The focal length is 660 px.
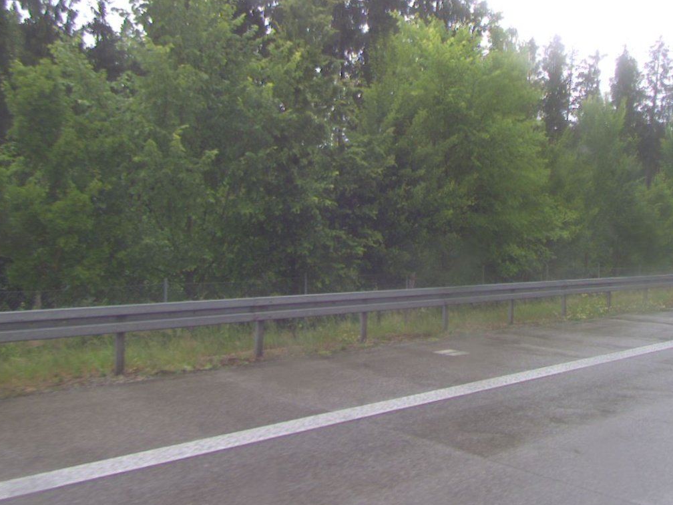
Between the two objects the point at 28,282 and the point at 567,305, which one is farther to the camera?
the point at 567,305

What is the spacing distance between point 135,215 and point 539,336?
22.3 feet

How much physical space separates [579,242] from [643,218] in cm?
532

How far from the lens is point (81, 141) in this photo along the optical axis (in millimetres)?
10203

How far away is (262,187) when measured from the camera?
40.3 ft

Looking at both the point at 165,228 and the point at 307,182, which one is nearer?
the point at 165,228

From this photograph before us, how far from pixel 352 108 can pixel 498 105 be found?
5.14m

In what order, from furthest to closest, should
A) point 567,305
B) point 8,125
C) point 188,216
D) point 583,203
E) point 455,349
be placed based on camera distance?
point 583,203
point 567,305
point 188,216
point 8,125
point 455,349

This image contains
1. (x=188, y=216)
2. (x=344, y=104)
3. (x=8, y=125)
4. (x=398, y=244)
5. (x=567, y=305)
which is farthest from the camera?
(x=398, y=244)

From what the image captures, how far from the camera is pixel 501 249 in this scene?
16681mm

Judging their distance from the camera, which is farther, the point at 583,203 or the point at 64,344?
the point at 583,203

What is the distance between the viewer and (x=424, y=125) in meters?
15.2

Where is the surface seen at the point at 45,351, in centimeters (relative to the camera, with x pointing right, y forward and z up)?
(-368, 834, -120)

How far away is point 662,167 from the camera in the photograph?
25.1 metres

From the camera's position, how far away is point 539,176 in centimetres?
1625

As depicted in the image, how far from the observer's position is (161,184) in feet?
35.7

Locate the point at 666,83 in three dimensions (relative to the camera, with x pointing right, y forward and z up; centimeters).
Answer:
(3439, 6966, 1696)

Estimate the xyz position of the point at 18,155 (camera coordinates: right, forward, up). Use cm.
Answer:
(-501, 1030, 147)

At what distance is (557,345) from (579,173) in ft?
39.2

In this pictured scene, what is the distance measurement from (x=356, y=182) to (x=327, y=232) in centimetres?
120

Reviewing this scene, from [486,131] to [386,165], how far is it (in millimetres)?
2376

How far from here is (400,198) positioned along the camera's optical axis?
14960mm

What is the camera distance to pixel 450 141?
50.1 ft
